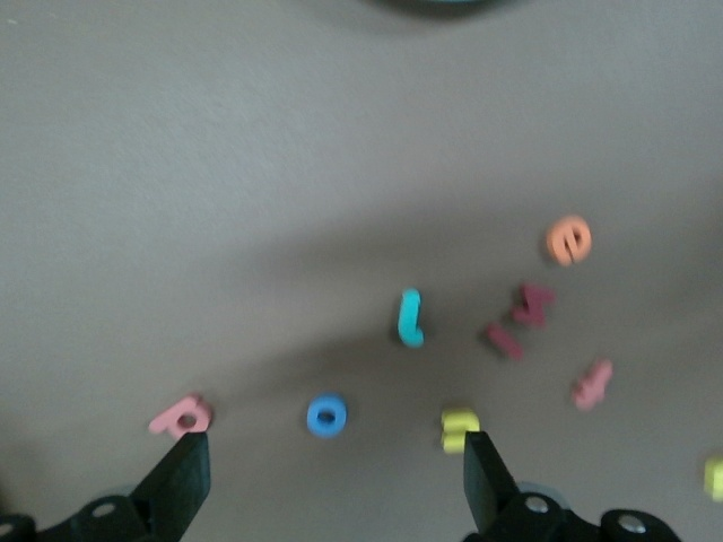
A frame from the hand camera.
> The salmon-red looped letter near 182,419: nearer than 0.2 metres to the end effector's fingertips? Write 1 for yes and 0 for no.
1
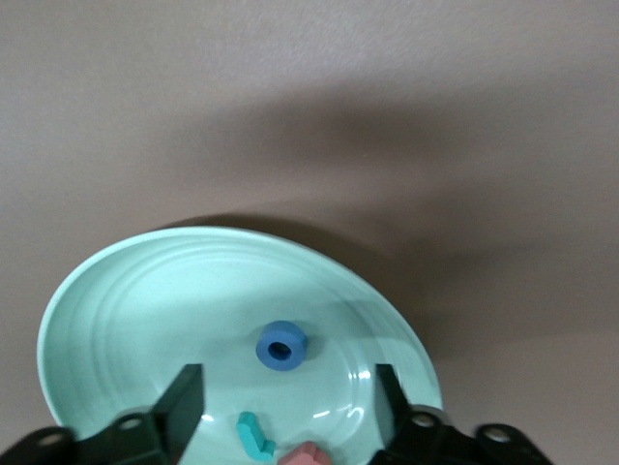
> The green plate near 126,301: nearer than 0.2 metres to the end effector's fingertips? Write 1 for yes and 0 for no.
1
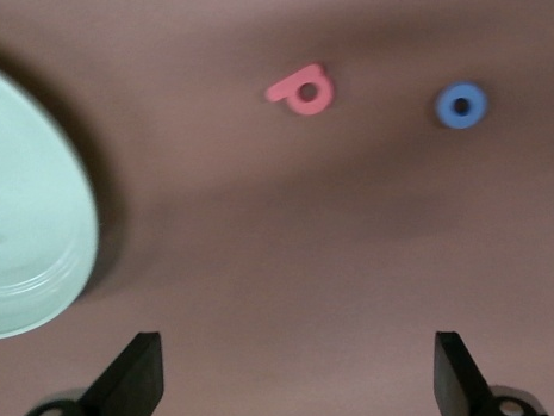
> The salmon-red looped letter near 303,91: nearer than 0.3 metres to the end effector's fingertips? Write 1 for yes and 0 for no.
1
